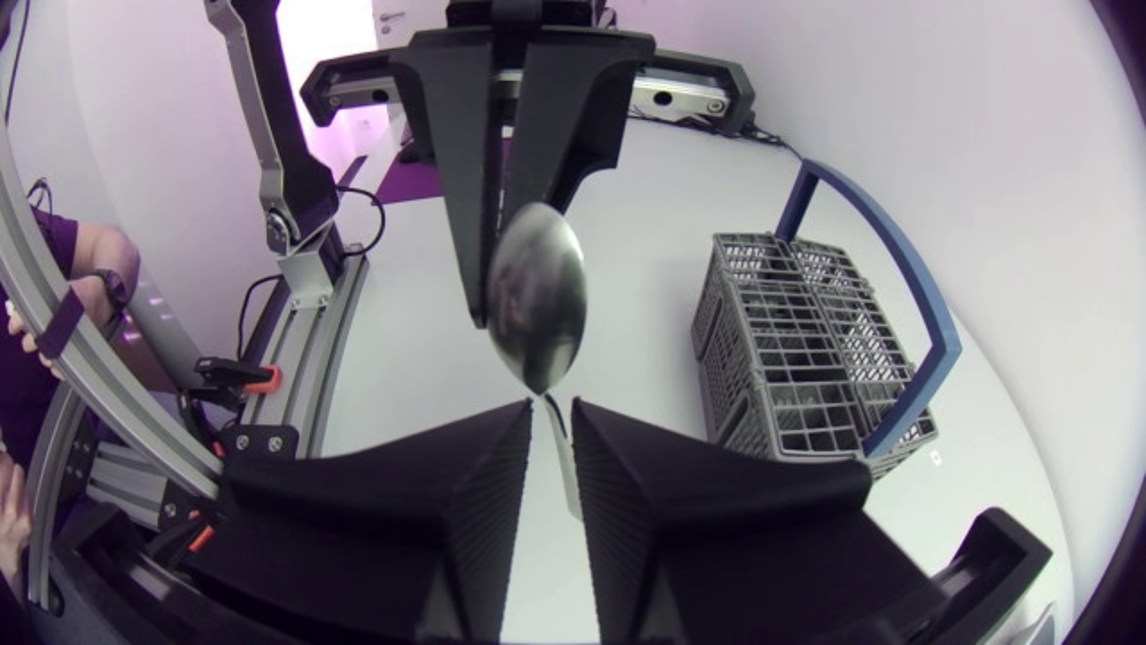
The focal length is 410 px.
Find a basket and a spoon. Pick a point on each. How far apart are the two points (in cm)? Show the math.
Basket: pixel (810, 377), depth ≈ 23.1 cm
Spoon: pixel (534, 287), depth ≈ 7.6 cm
Difference across the image ≈ 18.1 cm
Depth difference = 23.1 − 7.6 = 15.5 cm
Straight-line distance = √(difference across the image² + depth difference²) = √(18.1² + 15.5²) = 23.8 cm
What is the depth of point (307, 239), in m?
0.382
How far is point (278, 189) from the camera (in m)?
0.328
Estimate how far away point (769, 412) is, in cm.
21.4
